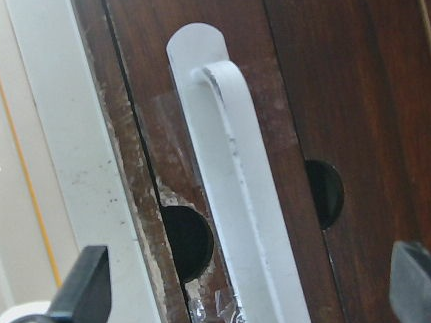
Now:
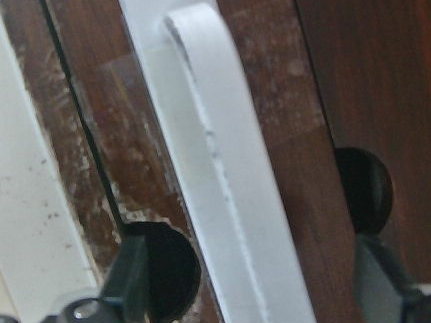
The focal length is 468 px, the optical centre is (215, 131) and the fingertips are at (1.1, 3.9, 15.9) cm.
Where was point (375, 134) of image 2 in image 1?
[331, 151]
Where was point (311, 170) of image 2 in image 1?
[289, 174]
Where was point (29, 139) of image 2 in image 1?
[101, 146]
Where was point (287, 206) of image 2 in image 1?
[278, 194]
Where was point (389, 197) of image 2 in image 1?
[341, 196]
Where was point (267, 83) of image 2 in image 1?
[260, 114]
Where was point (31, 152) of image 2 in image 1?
[102, 155]
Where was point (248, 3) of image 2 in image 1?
[249, 61]
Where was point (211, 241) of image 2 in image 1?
[223, 220]
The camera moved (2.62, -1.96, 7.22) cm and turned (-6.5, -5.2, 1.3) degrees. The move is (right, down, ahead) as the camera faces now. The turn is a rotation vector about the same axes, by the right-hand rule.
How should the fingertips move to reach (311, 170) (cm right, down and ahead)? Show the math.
Same point in image 1: (289, 174)
Lens distortion: small
Without the rotation = (289, 174) rotated by (6.5, 5.2, -1.3) degrees = (333, 119)
Shift in y = 119 - 170 = -51 px
Pixels from centre = 119 - 131 = -12 px
Depth = (focal length · move down - pixels from centre · move ahead) / shift = (468 · (-1.96) - (-12) · 7.22) / (-51) = (-917.28 - (-86.64)) / (-51) = -830.64 / (-51) = 16.3 cm
Right of the camera = (x - centre x) · depth / focal length = (311 - 215) · 16.3 / 468 = 3.3 cm
Down from the camera = (y - centre y) · depth / focal length = (170 - 131) · 16.3 / 468 = 1.4 cm
Offset = (right, down, depth) - fingertips = (3.3, 1.4, 16.3) - (1.1, 3.9, 15.9) = (2.2, -2.5, 0.4) cm
Between the fingers? no
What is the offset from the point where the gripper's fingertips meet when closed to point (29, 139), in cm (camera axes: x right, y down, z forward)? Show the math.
Same point in image 1: (101, 146)
Lens distortion: small
Without the rotation = (101, 146) rotated by (6.5, 5.2, -1.3) degrees = (145, 95)
Shift in x = 145 - 29 = 116 px
Pixels from centre = 145 - 215 = -70 px
Depth = (focal length · move right - pixels from centre · move ahead) / shift = (468 · 2.62 - (-70) · 7.22) / 116 = (1226.16 - (-505.4)) / 116 = 1731.56 / 116 = 14.9 cm
Right of the camera = (x - centre x) · depth / focal length = (29 - 215) · 14.9 / 468 = -5.9 cm
Down from the camera = (y - centre y) · depth / focal length = (139 - 131) · 14.9 / 468 = 0.3 cm
Offset = (right, down, depth) - fingertips = (-5.9, 0.3, 14.9) - (1.1, 3.9, 15.9) = (-7.0, -3.6, -1.0) cm
Between the fingers? no
